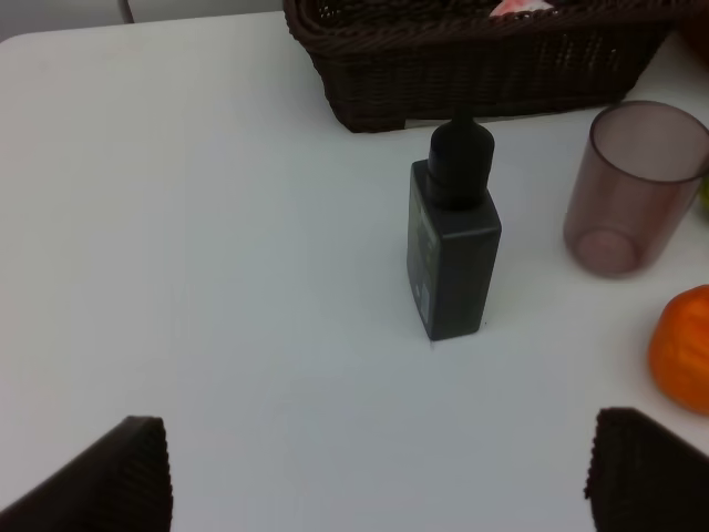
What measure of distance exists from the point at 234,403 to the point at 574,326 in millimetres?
219

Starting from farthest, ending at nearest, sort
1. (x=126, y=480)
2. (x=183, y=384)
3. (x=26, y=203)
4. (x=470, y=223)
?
(x=26, y=203)
(x=183, y=384)
(x=470, y=223)
(x=126, y=480)

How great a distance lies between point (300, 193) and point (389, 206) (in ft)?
0.23

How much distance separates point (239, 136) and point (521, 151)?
0.23 m

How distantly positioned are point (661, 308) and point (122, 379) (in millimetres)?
346

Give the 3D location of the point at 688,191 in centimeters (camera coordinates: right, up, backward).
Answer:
(18.3, 3.8, -37.1)

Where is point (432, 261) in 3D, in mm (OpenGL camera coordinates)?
(44, 0, -371)

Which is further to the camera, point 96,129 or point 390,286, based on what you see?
point 96,129

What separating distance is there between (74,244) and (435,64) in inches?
11.52

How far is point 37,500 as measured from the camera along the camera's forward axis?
0.08m

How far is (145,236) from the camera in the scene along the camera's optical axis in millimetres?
492

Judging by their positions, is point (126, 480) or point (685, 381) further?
point (685, 381)

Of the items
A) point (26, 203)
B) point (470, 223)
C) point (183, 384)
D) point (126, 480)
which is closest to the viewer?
point (126, 480)

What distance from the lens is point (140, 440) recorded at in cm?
9.9

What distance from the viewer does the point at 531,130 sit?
21.86 inches

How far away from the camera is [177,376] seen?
0.42m

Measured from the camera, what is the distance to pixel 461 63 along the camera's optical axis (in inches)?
19.64

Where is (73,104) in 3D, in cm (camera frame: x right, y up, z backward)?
(-24.3, 13.6, -59.1)

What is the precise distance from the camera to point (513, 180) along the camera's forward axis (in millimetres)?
520

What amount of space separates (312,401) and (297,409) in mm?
10

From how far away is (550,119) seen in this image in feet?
1.85

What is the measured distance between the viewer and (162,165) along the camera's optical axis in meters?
0.54

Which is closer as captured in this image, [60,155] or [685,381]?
[685,381]
